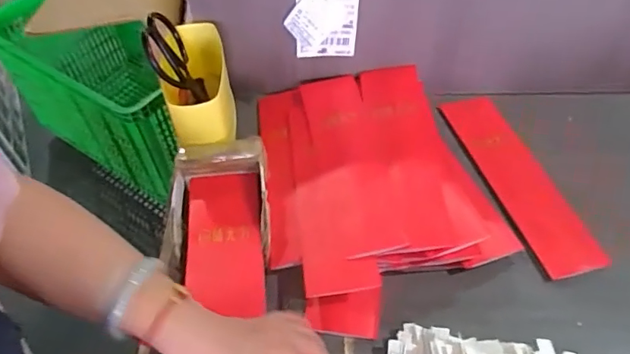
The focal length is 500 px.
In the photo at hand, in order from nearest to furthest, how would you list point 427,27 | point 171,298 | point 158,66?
point 171,298
point 158,66
point 427,27

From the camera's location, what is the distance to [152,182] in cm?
125.3

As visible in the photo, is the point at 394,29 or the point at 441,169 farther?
the point at 394,29

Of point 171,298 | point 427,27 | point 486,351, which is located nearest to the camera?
point 171,298

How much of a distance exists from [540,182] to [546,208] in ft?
0.14

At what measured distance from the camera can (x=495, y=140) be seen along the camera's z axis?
66.0 centimetres

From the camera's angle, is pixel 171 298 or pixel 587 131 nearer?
pixel 171 298

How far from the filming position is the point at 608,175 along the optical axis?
64.0 cm

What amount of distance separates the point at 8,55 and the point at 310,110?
1.01 meters

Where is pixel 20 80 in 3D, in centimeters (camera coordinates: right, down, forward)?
(-77.4, -25.2, 131.7)

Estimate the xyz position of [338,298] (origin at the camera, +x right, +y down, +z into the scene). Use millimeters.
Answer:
(24, 124, 513)

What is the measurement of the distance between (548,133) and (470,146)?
12.1 centimetres

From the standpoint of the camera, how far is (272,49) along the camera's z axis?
0.67m

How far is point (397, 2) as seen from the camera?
607 mm

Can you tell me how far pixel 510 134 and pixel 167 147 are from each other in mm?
776

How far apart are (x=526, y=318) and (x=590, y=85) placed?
1.199ft

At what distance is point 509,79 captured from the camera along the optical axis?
2.238ft

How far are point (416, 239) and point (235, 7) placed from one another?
35.9 cm

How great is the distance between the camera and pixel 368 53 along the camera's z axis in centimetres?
66.4

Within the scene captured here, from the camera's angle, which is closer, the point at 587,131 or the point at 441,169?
the point at 441,169

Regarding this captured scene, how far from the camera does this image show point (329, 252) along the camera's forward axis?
52.0 centimetres

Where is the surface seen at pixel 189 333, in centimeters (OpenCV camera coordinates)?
(-9.4, 11.7, 37.5)

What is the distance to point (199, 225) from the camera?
545 millimetres
